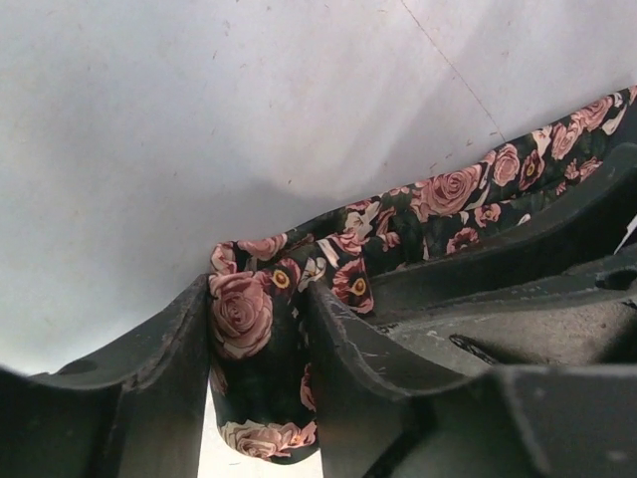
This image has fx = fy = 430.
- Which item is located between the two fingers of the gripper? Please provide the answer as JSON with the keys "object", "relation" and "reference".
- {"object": "floral fabric", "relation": "between", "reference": "gripper fingers"}
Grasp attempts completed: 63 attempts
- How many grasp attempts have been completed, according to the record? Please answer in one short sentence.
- The record states that 63 grasp attempts have been completed.
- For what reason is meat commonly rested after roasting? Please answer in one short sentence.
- Resting allows the meat to retain more of its juices when it is carved.
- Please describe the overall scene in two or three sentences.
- A dark gripper is holding a piece of black fabric printed with pink roses. The fabric extends towards the right side of the view, next to a dark, curved object. The background is a pale, plain surface with a thin reddish line on it.
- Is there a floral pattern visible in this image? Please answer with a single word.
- Yes
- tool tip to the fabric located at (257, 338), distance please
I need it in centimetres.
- Estimated at 2.7 centimeters.
